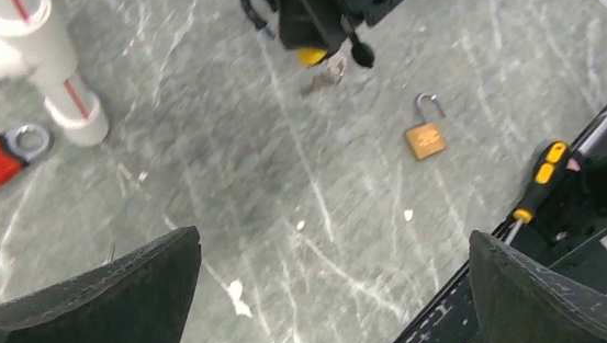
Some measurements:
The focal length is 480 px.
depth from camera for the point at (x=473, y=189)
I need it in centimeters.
47.6 cm
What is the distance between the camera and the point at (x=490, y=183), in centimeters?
48.1 cm
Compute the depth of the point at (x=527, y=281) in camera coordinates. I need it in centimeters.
9.6 cm
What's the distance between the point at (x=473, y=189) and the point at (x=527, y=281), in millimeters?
401 mm
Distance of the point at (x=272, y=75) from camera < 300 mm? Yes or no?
no
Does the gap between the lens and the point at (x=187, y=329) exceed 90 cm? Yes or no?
no
